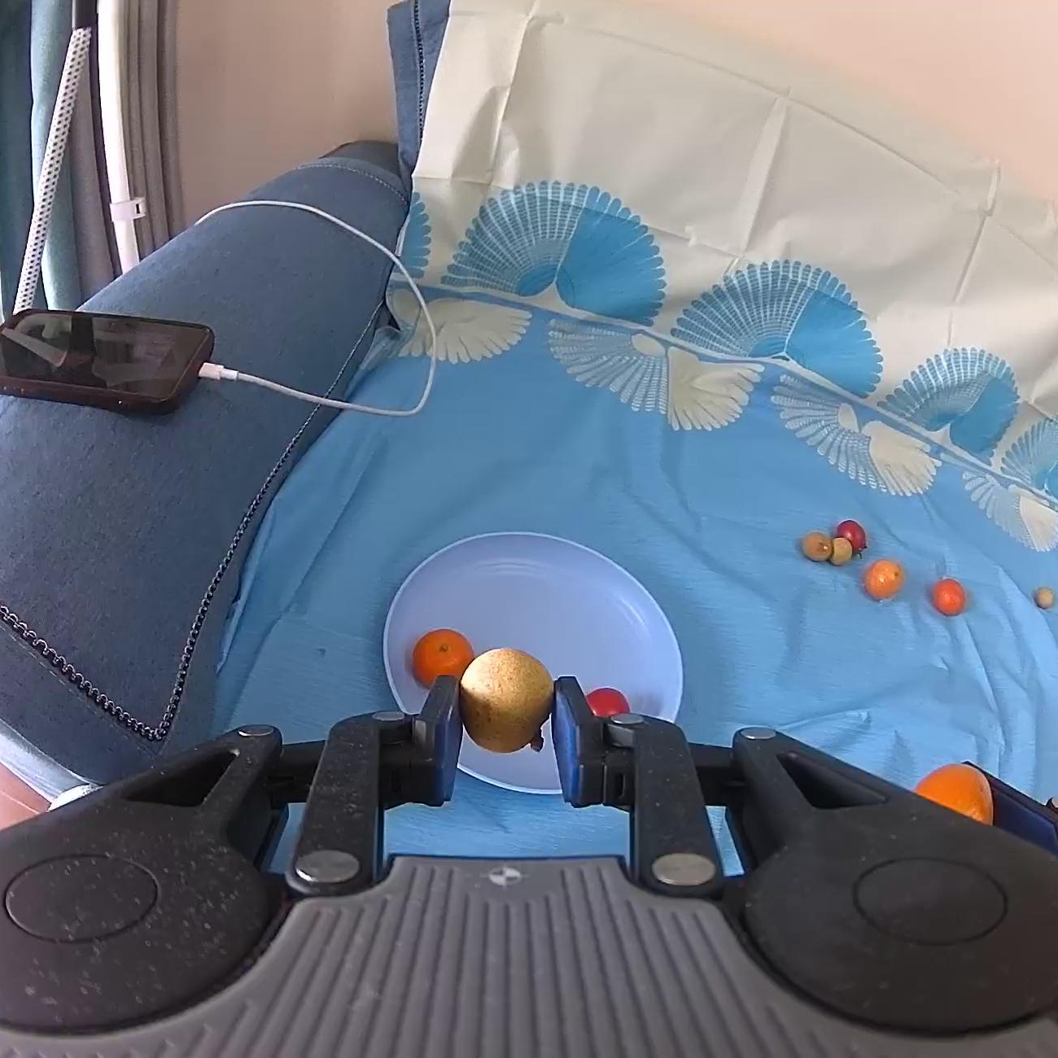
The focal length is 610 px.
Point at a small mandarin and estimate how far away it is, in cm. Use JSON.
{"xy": [440, 655], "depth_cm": 35.1}
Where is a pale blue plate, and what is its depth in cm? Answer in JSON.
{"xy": [526, 587], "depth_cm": 42.5}
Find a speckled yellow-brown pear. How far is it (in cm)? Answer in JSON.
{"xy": [506, 697], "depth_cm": 13.0}
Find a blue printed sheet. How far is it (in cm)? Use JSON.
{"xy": [608, 455], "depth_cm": 54.0}
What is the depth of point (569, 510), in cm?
48.9
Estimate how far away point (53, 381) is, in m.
0.253
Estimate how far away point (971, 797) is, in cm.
13.3
